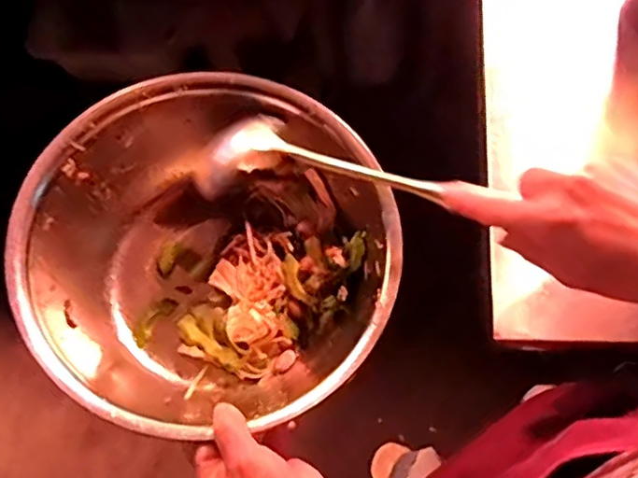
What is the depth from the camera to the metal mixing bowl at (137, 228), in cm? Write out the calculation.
Edges: (3, 257), (403, 257)
Physical size across the view: about 33.3 cm
Size in pixels = 403 - 3 = 400 px
Focal length: about 610 px
Depth = focal length * physical size / size in pixels = 610 * 33.3 / 400 = 50.8 cm
